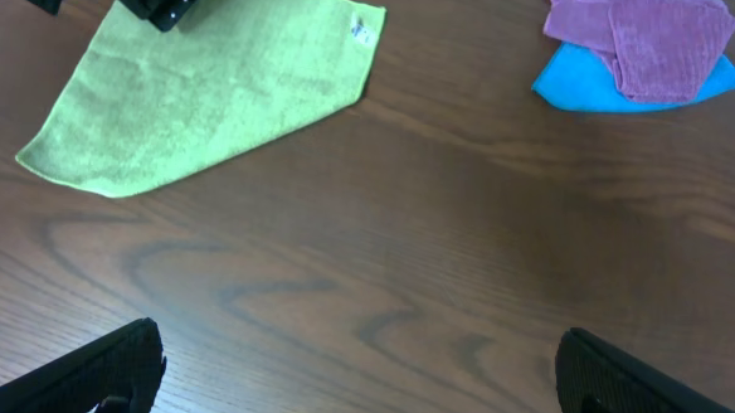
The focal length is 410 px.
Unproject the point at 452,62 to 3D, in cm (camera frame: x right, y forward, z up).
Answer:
(9.8, 47.6, 16.7)

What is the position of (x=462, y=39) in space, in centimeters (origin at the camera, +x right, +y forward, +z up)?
(11.2, 48.6, 19.8)

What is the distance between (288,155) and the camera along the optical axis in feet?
1.40

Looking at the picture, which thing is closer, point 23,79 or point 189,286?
point 189,286

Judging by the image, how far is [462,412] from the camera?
1.227 ft

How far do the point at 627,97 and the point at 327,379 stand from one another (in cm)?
43.8

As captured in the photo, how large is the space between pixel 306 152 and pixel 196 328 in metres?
0.20

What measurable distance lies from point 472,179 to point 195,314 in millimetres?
308

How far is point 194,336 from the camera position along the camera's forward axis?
0.37 metres

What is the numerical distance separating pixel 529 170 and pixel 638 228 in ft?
0.43

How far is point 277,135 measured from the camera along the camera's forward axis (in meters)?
0.43

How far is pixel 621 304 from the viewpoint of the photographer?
1.363 ft

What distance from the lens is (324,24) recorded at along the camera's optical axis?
1.545 ft

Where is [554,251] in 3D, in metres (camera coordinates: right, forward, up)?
(0.192, 0.425, -0.046)

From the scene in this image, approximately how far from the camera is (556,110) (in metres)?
0.47

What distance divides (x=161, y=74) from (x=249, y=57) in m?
0.10

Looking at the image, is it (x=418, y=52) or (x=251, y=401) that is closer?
(x=251, y=401)

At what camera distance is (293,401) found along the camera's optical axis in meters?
0.36

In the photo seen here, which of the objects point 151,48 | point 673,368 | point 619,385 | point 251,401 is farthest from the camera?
point 151,48

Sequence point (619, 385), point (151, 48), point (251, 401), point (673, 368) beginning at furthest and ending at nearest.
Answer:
point (151, 48) > point (673, 368) > point (251, 401) > point (619, 385)

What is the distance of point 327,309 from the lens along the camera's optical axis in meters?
0.39

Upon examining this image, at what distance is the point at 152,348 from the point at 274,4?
1.544ft
